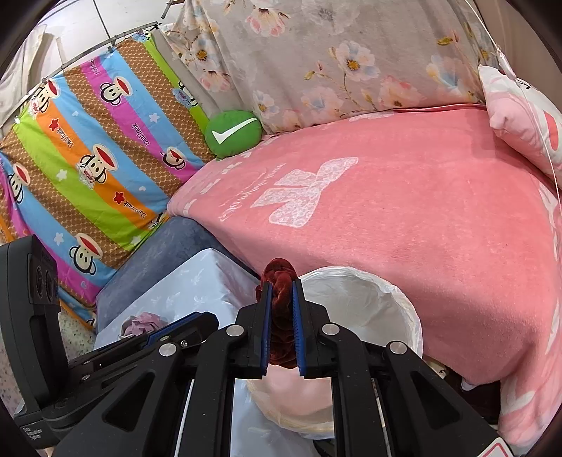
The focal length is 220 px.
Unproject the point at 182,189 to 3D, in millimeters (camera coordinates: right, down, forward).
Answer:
(-577, -272, 1137)

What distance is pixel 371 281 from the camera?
290 millimetres

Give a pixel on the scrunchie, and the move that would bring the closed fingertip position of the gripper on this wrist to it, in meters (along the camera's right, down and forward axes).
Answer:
(281, 270), offset (-0.002, -0.015, 0.005)

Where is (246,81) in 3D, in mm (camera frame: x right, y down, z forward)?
(-188, -815, 919)

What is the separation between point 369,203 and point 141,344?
398 millimetres

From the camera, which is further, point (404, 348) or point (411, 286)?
point (411, 286)

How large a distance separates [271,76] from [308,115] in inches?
10.83

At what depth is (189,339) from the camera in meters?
0.122

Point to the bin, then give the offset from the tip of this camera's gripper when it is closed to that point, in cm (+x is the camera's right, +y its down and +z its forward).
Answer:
(386, 288), offset (14.1, 3.4, 13.9)

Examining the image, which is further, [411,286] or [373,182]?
[373,182]

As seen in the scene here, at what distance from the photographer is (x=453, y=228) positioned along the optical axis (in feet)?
0.809

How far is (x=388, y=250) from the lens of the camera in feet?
0.943

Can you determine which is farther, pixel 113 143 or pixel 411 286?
pixel 113 143

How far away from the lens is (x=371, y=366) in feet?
0.211

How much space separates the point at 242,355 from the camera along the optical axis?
6.9cm

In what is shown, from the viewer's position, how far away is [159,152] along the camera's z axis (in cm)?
100.7

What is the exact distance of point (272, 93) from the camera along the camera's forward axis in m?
0.917

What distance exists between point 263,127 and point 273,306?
4.206 ft

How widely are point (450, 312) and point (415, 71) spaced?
0.730 meters
